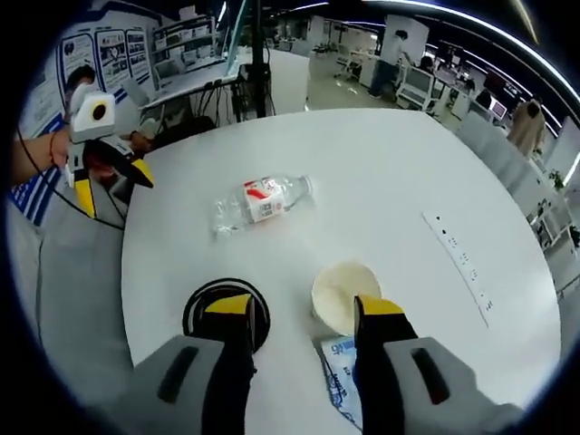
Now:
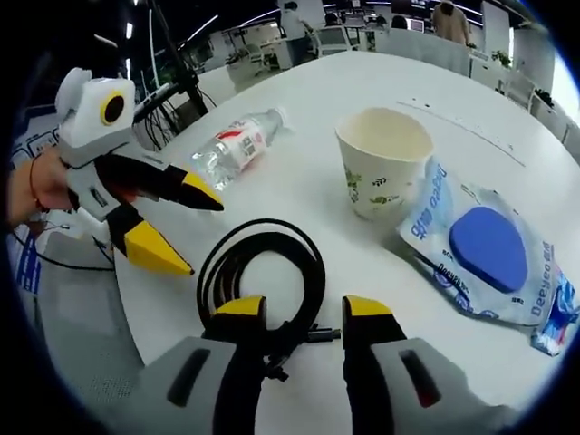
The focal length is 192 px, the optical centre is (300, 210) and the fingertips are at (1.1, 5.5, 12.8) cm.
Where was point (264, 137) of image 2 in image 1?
[284, 204]
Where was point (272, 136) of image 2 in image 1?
[295, 201]
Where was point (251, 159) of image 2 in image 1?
[266, 218]
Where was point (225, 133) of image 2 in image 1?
[253, 190]
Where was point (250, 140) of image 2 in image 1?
[271, 206]
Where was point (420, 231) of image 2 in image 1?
[338, 349]
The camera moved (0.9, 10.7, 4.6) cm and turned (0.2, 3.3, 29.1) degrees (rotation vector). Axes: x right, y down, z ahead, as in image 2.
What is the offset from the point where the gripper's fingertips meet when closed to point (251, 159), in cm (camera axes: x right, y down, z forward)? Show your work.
In image 1: (266, 218)
Lens distortion: small
With the camera's turn undone = (266, 218) rotated by (-0.2, -3.3, -29.1) degrees = (263, 237)
Shift in y = 237 - 159 = 78 px
Pixels from centre = 237 - 210 = 27 px
Depth = (focal length × move down - pixels from centre × move ahead) / shift = (192 × 10.7 - 27 × 4.6) / 78 = (2054.4 - 124.2) / 78 = 1930.2 / 78 = 24.7 cm
Right of the camera ≈ -6.6 cm
Down from the camera ≈ -6.9 cm
From the fingertips = (right, down, depth) - fingertips = (-6.6, -6.9, 24.7) - (1.1, 5.5, 12.8) = (-7.7, -12.4, 11.9) cm
If I closed now, would that point be between the fingertips? no
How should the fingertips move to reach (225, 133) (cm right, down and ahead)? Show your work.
In image 1: (253, 190)
Lens distortion: too large to triangulate
Estimated depth ≈ 21.3 cm
Right of the camera ≈ -9.4 cm
Down from the camera ≈ -9.6 cm
From the fingertips = (right, down, depth) - fingertips = (-9.4, -9.6, 21.3) - (1.1, 5.5, 12.8) = (-10.5, -15.1, 8.5) cm
If I closed now, would that point be between the fingertips? no
